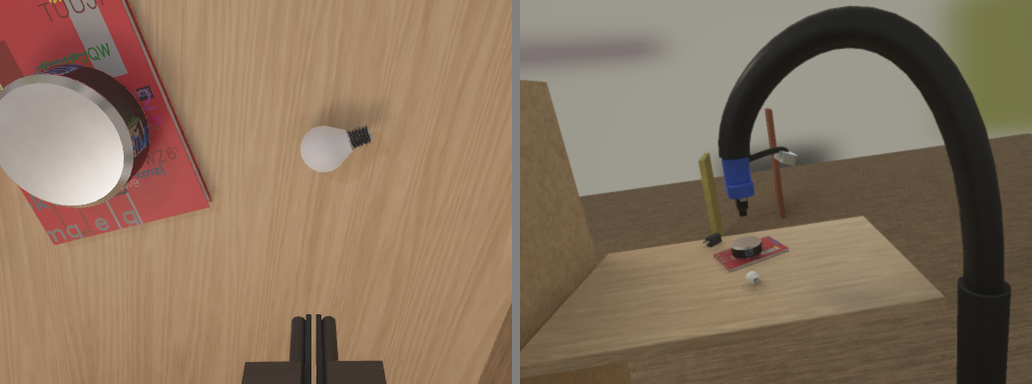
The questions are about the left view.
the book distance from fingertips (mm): 219
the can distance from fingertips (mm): 191
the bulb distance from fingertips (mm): 144
